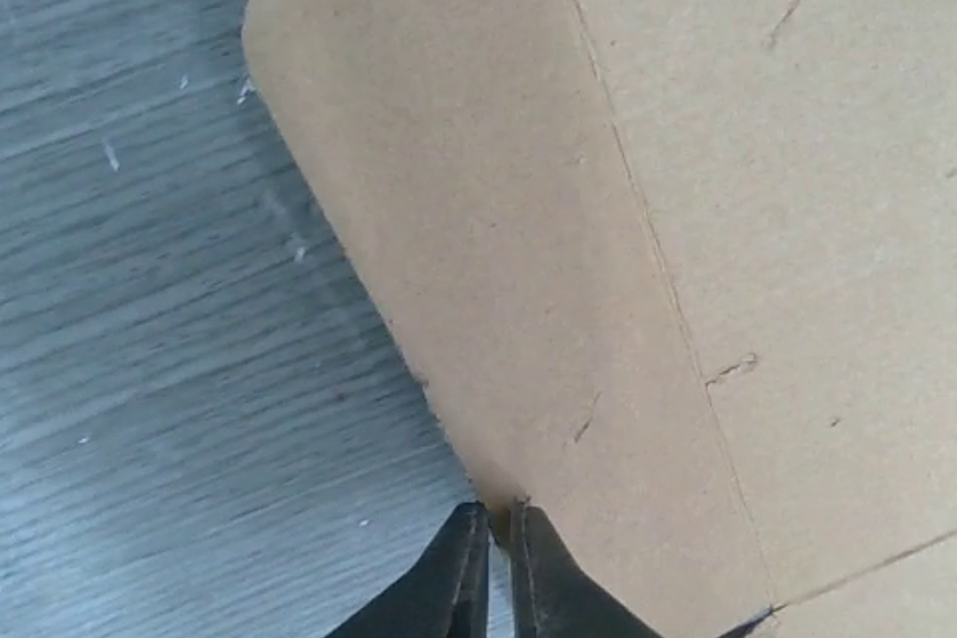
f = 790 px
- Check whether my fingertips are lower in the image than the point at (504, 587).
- no
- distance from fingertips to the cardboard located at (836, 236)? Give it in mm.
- 92 millimetres
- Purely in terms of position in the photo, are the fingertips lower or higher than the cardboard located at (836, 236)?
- lower
